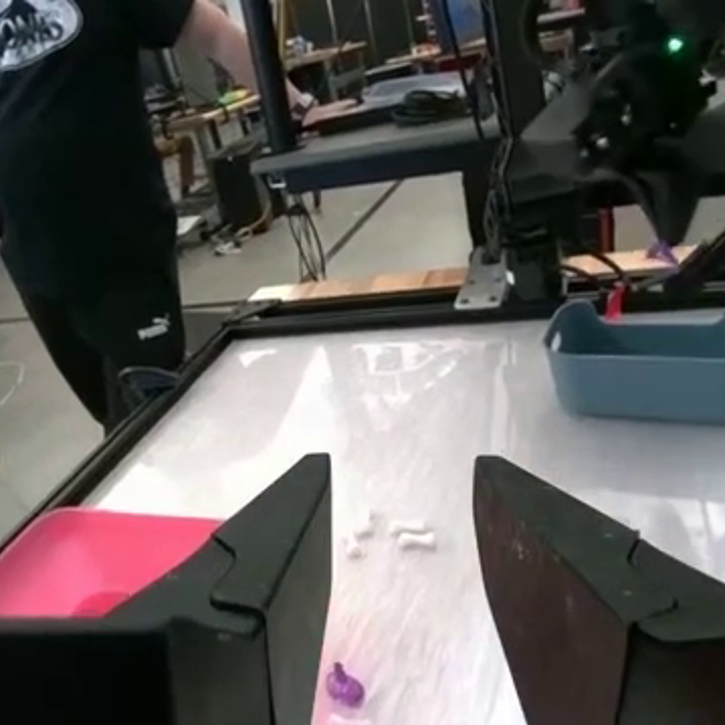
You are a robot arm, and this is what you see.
Given the wrist camera frame, should the end effector be moved up or down to point directly at the pink plastic bin @ (x=85, y=556)?
Options: up | down
down
How far does the pink plastic bin @ (x=85, y=556) sit to either side of the jaws?
Options: left: 18.6 cm | right: 18.6 cm
left: 18.6 cm
Can you confirm the grey-blue bin @ (x=665, y=372) lies to the right of the end effector?
Options: Yes | No
Yes
How much farther forward along the gripper's axis is the pink plastic bin @ (x=85, y=556) than the fingertips?
Options: 27.4 cm | 67.5 cm | 17.4 cm | 43.0 cm
27.4 cm
